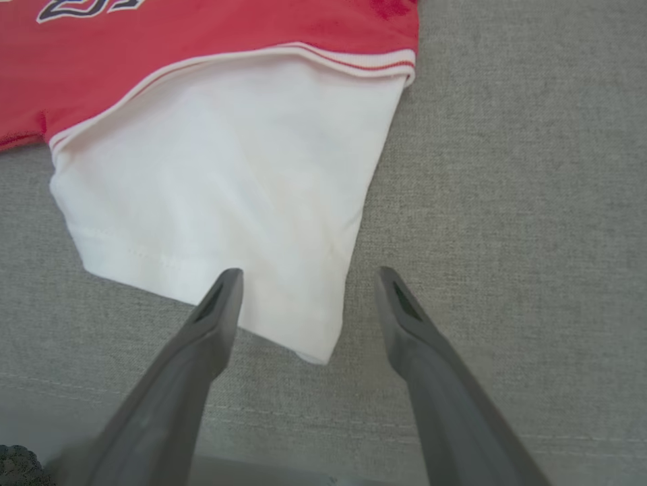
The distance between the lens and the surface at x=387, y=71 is 126 millimetres.
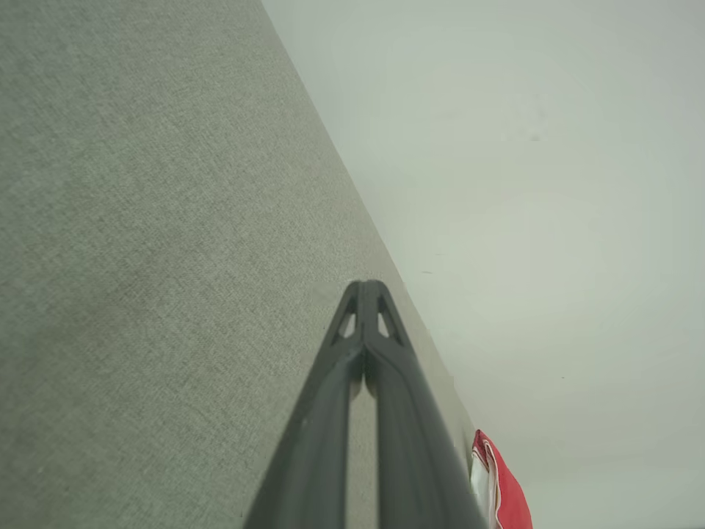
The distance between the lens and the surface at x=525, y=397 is 850 millimetres.
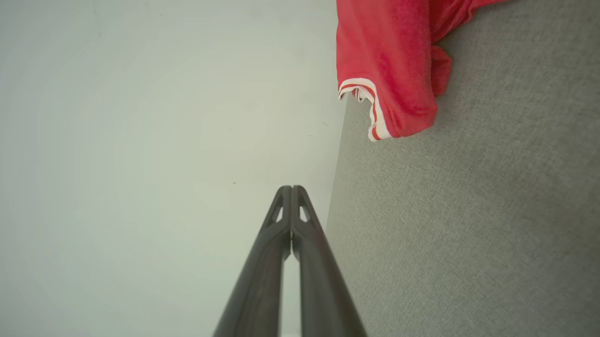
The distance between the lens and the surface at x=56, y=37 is 436 millimetres.
